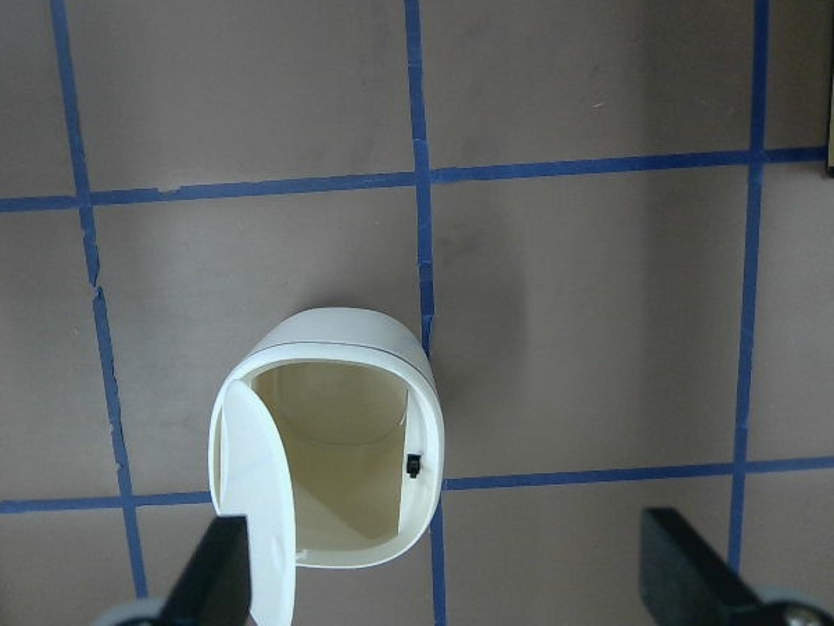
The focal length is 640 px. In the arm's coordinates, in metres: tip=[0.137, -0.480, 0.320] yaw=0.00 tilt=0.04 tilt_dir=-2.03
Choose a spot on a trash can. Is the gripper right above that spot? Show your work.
Trash can: pixel (326, 446)
Where the gripper would land: (418, 315)
Gap right in the image ≈ -0.071 m
Gap up in the image ≈ -0.100 m
Image right, in the arm's axes = (cos(yaw), sin(yaw)) = (cos(0.00), sin(0.00)) = (1.000, 0.000)
Image up, in the arm's axes = (-sin(yaw), cos(yaw)) = (0.000, 1.000)
Move = gap right × image right + gap up × image up = -0.071 × (1.000, 0.000) + (-0.100) × (0.000, 1.000) = (-0.071, -0.100) m
New position = tip + move = (0.137, -0.480) + (-0.071, -0.100) = (0.066, -0.580) m
Length of the move = √((-0.071)² + (-0.100)²) = 0.123 m
Lined up (within 0.02 m)? 0.123 ≥ 0.02, so no
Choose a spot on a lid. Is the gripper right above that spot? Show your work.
Lid: pixel (249, 476)
Where the gripper would land: (418, 315)
Gap right in the image ≈ -0.087 m
Gap up in the image ≈ -0.051 m
Image right, in the arm's axes = (cos(yaw), sin(yaw)) = (cos(0.00), sin(0.00)) = (1.000, 0.000)
Image up, in the arm's axes = (-sin(yaw), cos(yaw)) = (0.000, 1.000)
Move = gap right × image right + gap up × image up = -0.087 × (1.000, 0.000) + (-0.051) × (0.000, 1.000) = (-0.087, -0.051) m
New position = tip + move = (0.137, -0.480) + (-0.087, -0.051) = (0.050, -0.531) m
Length of the move = √((-0.087)² + (-0.051)²) = 0.101 m
Lined up (within 0.02 m)? 0.101 ≥ 0.02, so no
